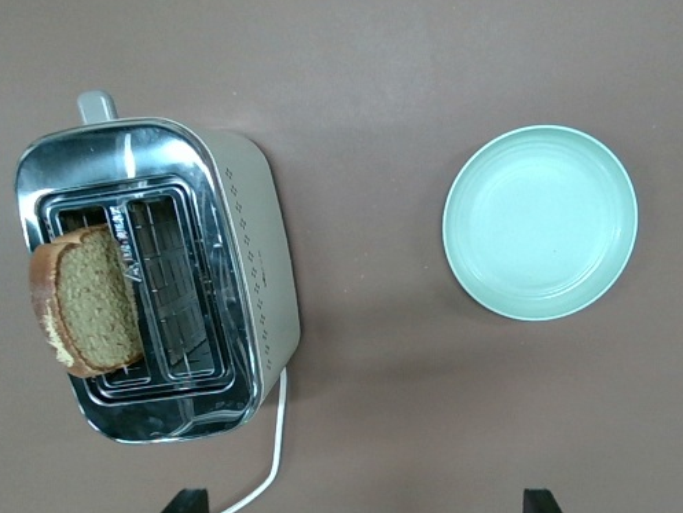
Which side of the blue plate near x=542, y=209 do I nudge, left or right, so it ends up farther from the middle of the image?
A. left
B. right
A
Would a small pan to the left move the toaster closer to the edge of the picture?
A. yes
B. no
B
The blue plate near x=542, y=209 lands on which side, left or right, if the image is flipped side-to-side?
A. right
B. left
B
